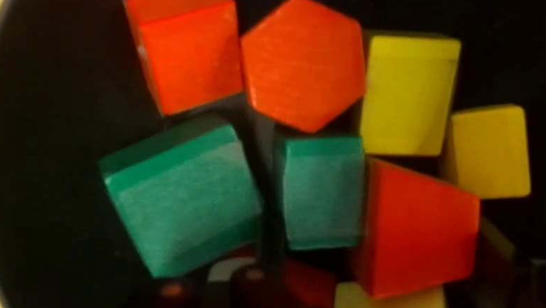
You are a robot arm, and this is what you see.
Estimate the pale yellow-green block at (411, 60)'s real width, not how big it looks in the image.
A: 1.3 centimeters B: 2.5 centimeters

B

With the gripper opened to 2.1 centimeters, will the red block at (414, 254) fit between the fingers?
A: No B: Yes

A

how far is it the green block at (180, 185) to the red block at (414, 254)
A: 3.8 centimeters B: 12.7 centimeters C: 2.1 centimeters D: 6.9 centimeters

D

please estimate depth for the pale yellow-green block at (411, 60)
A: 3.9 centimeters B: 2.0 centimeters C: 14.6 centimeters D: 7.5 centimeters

C

